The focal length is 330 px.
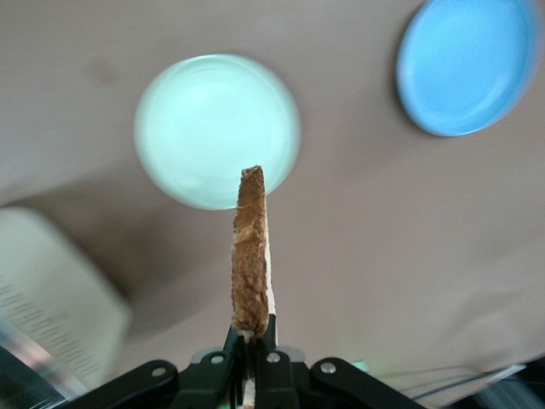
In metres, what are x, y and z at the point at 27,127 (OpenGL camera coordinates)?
(-0.312, 0.102, -0.412)

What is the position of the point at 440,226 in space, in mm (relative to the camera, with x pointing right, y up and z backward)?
(286, -31, -567)

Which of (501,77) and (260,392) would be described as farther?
(501,77)

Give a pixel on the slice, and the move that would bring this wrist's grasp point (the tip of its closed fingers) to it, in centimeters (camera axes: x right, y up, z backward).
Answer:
[251, 256], offset (0.1, 4.3, 2.8)

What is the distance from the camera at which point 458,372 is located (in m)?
0.712

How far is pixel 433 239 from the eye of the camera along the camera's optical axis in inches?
22.62

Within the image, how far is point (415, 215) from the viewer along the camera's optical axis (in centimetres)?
55.1

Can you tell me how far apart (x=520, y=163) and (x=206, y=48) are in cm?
52.8

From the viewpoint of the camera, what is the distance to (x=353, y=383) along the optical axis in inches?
3.94

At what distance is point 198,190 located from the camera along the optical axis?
1.518 ft

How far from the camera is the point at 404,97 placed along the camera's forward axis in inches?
18.46

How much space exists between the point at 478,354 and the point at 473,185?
399 mm

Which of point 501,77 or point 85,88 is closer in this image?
point 85,88

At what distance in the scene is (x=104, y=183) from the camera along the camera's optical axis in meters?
0.452

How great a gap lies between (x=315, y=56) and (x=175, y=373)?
0.423 meters

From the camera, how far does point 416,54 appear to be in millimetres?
445

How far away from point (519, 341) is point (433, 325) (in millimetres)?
227

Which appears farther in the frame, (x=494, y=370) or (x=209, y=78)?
(x=494, y=370)
